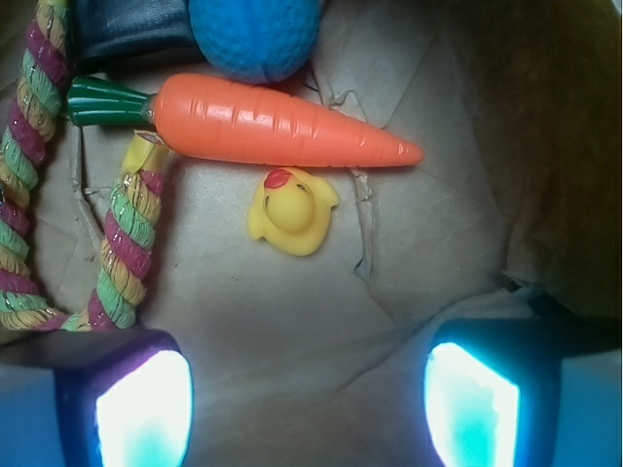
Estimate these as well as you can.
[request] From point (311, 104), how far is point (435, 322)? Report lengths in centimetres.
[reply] 9.7
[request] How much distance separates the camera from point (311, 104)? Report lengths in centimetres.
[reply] 10.7
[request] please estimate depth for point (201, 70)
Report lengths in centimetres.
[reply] 11.5
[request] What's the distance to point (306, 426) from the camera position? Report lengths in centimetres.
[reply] 13.5
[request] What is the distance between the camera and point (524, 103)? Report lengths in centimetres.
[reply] 10.9
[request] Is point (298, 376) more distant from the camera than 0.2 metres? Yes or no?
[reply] No.
